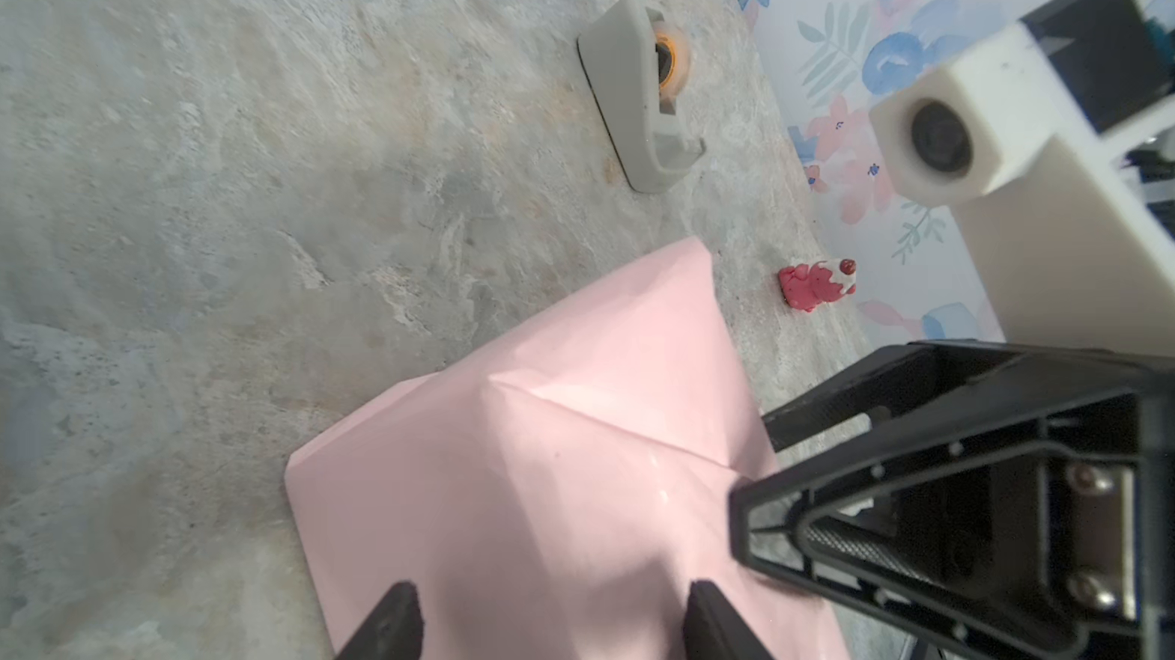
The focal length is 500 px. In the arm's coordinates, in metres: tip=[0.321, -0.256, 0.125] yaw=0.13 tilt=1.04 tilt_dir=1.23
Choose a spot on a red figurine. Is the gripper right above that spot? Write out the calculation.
Red figurine: at (820, 283)
Going straight down, the gripper lands at: (552, 609)
Gap right in the picture: about 0.372 m
Gap up in the picture: about 0.217 m
Picture right, in the arm's axes = (cos(yaw), sin(yaw)) = (cos(0.13), sin(0.13)) = (0.992, 0.130)
Picture up, in the arm's axes = (-sin(yaw), cos(yaw)) = (-0.130, 0.992)
Move = gap right * picture right + gap up * picture up = 0.372 * (0.992, 0.130) + 0.217 * (-0.130, 0.992) = (0.341, 0.264) m
Target = tip + move = (0.321, -0.256) + (0.341, 0.264) = (0.662, 0.008) m
Distance to move = sqrt(0.341^2 + 0.264^2) = 0.431 m
Lined up (within 0.02 m)? 0.431 >= 0.02, so no
